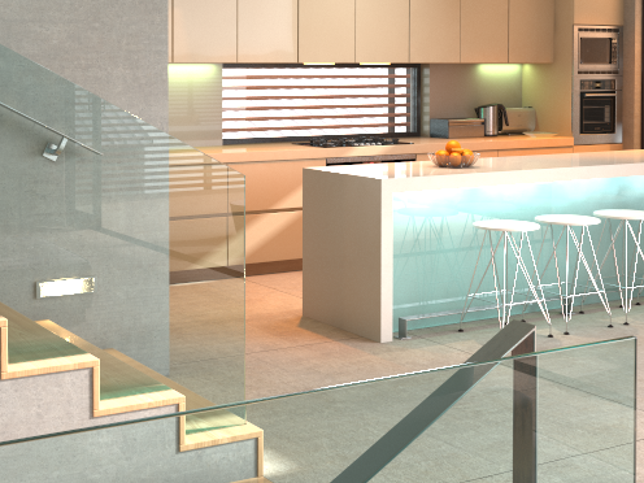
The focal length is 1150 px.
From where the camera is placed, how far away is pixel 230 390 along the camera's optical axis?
437cm

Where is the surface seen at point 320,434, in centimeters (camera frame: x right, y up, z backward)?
(-1, -32, -199)

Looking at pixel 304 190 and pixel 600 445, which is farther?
pixel 304 190

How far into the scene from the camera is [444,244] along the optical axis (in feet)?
22.3

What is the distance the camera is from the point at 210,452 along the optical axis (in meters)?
1.88

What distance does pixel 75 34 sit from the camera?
17.1 ft

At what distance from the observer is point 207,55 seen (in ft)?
26.6

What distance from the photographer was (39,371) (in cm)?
385

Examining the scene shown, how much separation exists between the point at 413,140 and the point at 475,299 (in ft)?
8.68

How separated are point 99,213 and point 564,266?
13.4 ft

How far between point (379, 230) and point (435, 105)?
3.70 m

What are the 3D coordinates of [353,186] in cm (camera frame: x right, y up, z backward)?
(18, 31, -651)

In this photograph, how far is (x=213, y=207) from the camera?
4229 mm

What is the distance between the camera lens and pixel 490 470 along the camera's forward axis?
221 centimetres

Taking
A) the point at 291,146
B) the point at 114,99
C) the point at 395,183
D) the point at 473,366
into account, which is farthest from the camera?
the point at 291,146

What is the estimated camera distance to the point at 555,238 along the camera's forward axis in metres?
7.29

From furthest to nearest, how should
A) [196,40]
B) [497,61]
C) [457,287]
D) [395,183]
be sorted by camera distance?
[497,61] > [196,40] > [457,287] > [395,183]

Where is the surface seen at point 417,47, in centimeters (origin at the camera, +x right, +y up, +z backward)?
(77, 155, -914)

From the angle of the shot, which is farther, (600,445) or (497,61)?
(497,61)

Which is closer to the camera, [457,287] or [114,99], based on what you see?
[114,99]

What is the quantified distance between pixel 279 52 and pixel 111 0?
128 inches

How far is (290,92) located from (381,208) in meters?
3.09

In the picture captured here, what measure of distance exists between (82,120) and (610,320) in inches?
156
